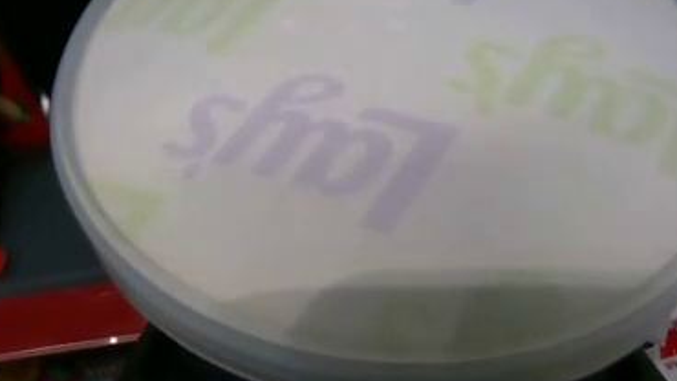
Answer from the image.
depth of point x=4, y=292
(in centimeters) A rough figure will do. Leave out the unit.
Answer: 35
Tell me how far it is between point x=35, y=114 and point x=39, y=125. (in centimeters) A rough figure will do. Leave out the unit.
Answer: 1
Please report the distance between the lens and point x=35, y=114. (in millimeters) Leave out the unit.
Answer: 492
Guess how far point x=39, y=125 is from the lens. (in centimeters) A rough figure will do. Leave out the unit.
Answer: 49
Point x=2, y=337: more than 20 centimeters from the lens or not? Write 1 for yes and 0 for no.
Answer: 1
